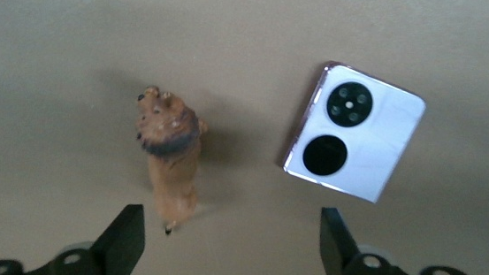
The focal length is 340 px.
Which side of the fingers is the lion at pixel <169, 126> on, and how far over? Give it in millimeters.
33 millimeters to the left.
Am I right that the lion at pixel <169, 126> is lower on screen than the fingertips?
No.
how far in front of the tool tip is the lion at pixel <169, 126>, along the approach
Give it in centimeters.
1.5 centimeters.
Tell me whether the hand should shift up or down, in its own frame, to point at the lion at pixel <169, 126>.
Up.
